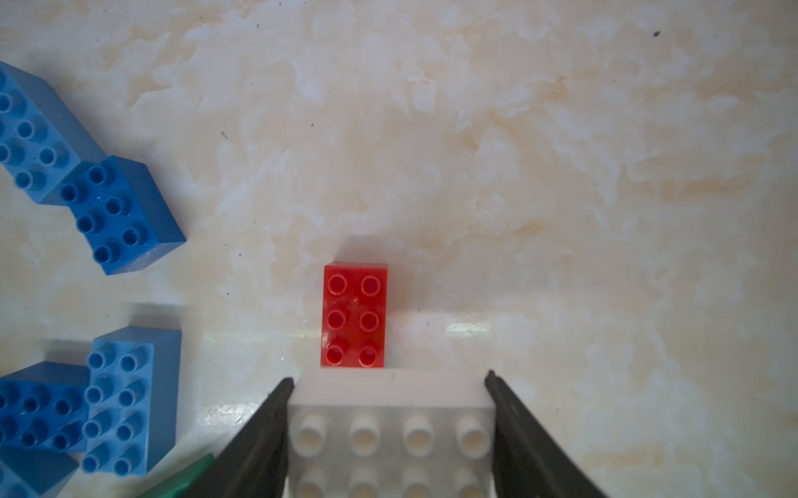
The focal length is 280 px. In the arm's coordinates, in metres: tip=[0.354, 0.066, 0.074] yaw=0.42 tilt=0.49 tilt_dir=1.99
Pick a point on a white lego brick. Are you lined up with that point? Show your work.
White lego brick: at (391, 431)
Going straight down, the gripper lands at: (392, 400)
Gap right in the image ≈ -0.001 m
Gap up in the image ≈ 0.003 m
Image right, in the arm's axes = (cos(yaw), sin(yaw)) = (cos(0.42), sin(0.42)) = (0.913, 0.408)
Image up, in the arm's axes = (-sin(yaw), cos(yaw)) = (-0.408, 0.913)
Move = gap right × image right + gap up × image up = -0.001 × (0.913, 0.408) + 0.003 × (-0.408, 0.913) = (-0.002, 0.002) m
New position = tip + move = (0.354, 0.066) + (-0.002, 0.002) = (0.352, 0.068) m
Distance to move = √((-0.002)² + 0.002²) = 0.003 m
Lined up (within 0.02 m)? 0.003 < 0.02, so yes
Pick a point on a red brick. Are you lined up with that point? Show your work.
Red brick: at (354, 316)
Going straight down, the gripper lands at: (392, 400)
Gap right in the image ≈ -0.019 m
Gap up in the image ≈ 0.017 m
Image right, in the arm's axes = (cos(yaw), sin(yaw)) = (cos(0.42), sin(0.42)) = (0.913, 0.408)
Image up, in the arm's axes = (-sin(yaw), cos(yaw)) = (-0.408, 0.913)
Move = gap right × image right + gap up × image up = -0.019 × (0.913, 0.408) + 0.017 × (-0.408, 0.913) = (-0.024, 0.008) m
New position = tip + move = (0.354, 0.066) + (-0.024, 0.008) = (0.330, 0.074) m
Distance to move = √((-0.024)² + 0.008²) = 0.025 m
Lined up (within 0.02 m)? 0.025 ≥ 0.02, so no
